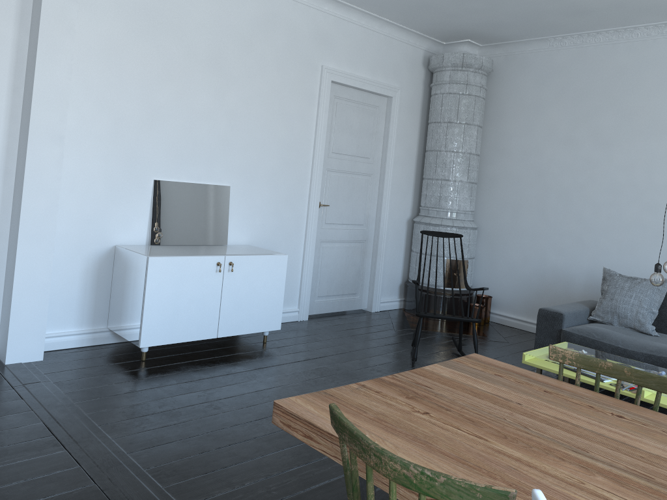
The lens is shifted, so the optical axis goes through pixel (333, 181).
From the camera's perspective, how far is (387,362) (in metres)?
4.46

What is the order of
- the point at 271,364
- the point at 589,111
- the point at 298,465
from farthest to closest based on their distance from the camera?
the point at 589,111, the point at 271,364, the point at 298,465

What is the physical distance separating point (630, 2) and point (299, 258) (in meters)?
3.66

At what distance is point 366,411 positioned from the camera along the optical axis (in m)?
1.59

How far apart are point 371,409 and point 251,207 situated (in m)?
3.59

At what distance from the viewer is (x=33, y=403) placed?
3087 millimetres

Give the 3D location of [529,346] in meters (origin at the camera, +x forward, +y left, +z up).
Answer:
(5.42, -1.86, -1.55)

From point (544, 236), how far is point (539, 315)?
4.68 feet

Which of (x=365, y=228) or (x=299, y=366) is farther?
(x=365, y=228)

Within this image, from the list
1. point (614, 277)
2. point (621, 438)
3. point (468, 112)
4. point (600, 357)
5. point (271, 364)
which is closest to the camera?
point (621, 438)

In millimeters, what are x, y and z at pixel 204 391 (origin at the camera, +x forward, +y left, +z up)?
(3503, 786, -1283)

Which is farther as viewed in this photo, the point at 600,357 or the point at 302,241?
the point at 600,357

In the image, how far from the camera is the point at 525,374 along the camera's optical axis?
2066mm

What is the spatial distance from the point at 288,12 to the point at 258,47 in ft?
1.59

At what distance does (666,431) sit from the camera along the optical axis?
1.65 metres

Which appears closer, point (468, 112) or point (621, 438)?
point (621, 438)

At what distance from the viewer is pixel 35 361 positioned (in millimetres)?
3733

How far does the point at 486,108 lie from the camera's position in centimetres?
662

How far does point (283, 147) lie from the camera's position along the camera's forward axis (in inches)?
208

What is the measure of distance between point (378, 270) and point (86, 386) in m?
3.46

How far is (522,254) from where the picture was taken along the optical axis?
616cm

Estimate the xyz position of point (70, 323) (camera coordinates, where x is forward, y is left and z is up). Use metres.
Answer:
(4.07, 1.87, -1.00)

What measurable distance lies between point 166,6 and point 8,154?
5.21 ft
